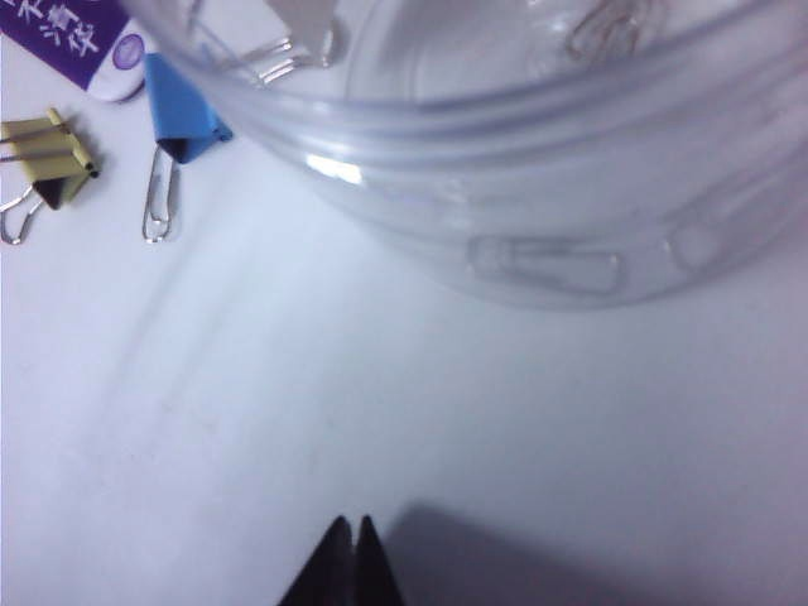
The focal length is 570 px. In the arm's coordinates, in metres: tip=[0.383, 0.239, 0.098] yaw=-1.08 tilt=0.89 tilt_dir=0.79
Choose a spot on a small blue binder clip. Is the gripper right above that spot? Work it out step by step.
Small blue binder clip: pixel (190, 126)
Where the gripper would land: (388, 518)
Gap right in the picture ≈ -0.049 m
Gap up in the picture ≈ 0.085 m
Picture right, in the arm's axes = (cos(yaw), sin(yaw)) = (cos(-1.08), sin(-1.08)) = (0.471, -0.882)
Picture up, in the arm's axes = (-sin(yaw), cos(yaw)) = (0.882, 0.471)
Move = gap right × picture right + gap up × picture up = -0.049 × (0.471, -0.882) + 0.085 × (0.882, 0.471) = (0.052, 0.083) m
Goal = tip + move = (0.383, 0.239) + (0.052, 0.083) = (0.435, 0.322) m
Distance to move = √(0.052² + 0.083²) = 0.098 m
Lined up (within 0.02 m)? 0.098 ≥ 0.02, so no
